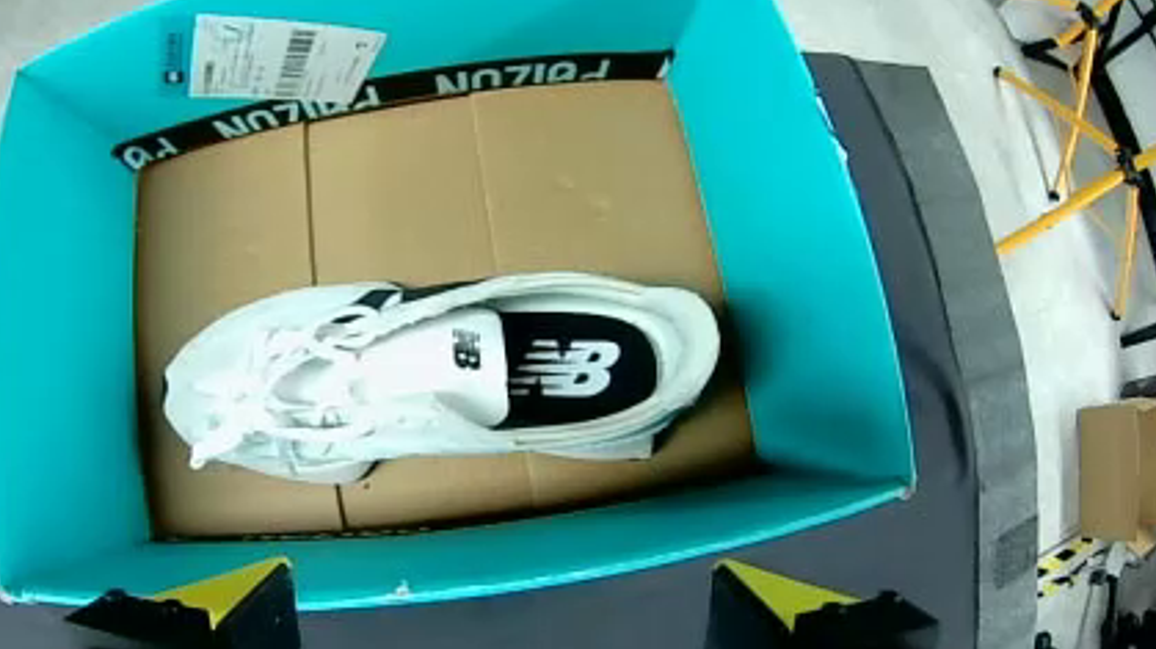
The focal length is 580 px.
Jaw opening for the white sneaker? (Unit: mm) around 73 mm
Find the depth of the paper tag at (246, 59). (Unit: mm) around 277 mm
Tell me the distance between the white sneaker at (313, 382) and the paper tag at (246, 59). (Unit: mm) around 194 mm
